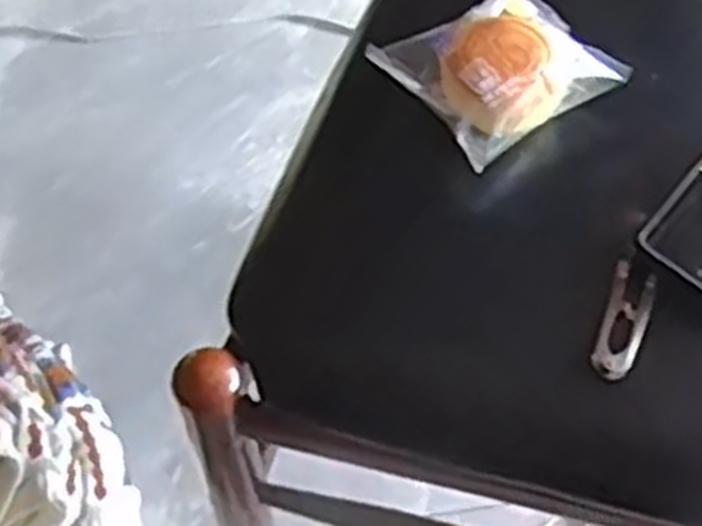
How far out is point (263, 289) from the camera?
22.98 inches

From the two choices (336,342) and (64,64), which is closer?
(336,342)

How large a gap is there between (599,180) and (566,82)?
5.9 centimetres

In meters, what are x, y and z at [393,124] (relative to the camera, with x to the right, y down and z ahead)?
(0.025, -0.081, 0.616)

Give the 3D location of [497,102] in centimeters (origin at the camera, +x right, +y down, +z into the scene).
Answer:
(7.9, -8.6, 56.2)

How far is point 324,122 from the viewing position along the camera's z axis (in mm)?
618

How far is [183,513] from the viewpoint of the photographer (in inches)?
36.33

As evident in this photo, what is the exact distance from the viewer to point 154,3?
123.3 cm

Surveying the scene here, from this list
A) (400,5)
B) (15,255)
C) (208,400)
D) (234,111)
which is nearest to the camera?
(208,400)

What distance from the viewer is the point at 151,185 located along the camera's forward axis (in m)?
1.098

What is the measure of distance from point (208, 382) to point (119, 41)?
76.7 centimetres

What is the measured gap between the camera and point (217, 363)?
0.545 metres

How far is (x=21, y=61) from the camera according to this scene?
1.182m

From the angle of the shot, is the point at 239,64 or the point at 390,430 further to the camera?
the point at 239,64

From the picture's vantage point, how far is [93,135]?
1.137 meters

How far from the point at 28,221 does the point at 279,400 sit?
590mm

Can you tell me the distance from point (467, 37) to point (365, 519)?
0.300 metres

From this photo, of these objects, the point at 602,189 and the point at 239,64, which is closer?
the point at 602,189

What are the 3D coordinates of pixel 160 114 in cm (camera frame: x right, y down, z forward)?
(-20.6, -16.2, 115.7)

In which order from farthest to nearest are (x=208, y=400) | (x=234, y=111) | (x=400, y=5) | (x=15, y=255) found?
1. (x=234, y=111)
2. (x=15, y=255)
3. (x=400, y=5)
4. (x=208, y=400)

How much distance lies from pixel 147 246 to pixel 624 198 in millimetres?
604

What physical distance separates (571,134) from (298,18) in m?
0.697

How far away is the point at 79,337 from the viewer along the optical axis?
101.6cm
